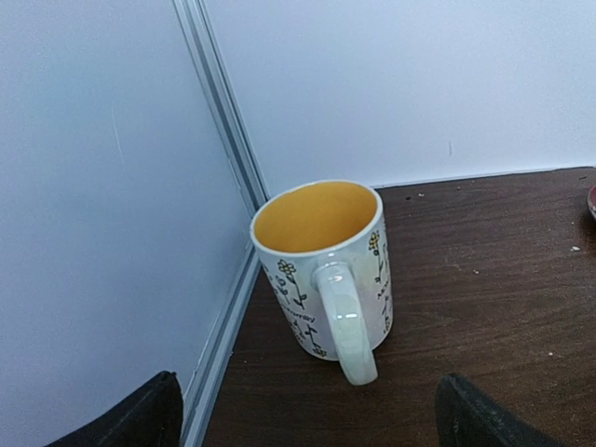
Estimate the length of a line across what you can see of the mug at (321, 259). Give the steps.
Physical size ≈ 13.6 cm
Edges: (312, 184), (334, 359)
Size in pixels = √((334 - 312)² + (359 - 184)²) = 176 px
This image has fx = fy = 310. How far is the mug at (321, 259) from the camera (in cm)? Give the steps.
Depth = focal length × physical size / size in pixels = 310 × 13.6 / 176 = 24.0 cm
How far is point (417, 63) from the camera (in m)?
0.362
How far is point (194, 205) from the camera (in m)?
0.356
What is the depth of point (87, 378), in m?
0.176
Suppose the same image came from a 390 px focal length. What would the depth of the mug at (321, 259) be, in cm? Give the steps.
Depth = focal length × physical size / size in pixels = 390 × 13.6 / 176 = 30.1 cm
